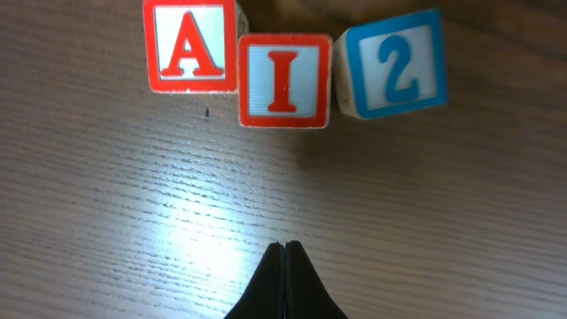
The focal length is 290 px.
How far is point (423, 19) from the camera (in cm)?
8.8
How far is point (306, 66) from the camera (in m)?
0.092
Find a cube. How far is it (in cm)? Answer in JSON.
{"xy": [196, 27], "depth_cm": 9.0}
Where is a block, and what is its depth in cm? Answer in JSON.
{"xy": [391, 73], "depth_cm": 9.2}
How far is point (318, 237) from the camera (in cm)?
13.8
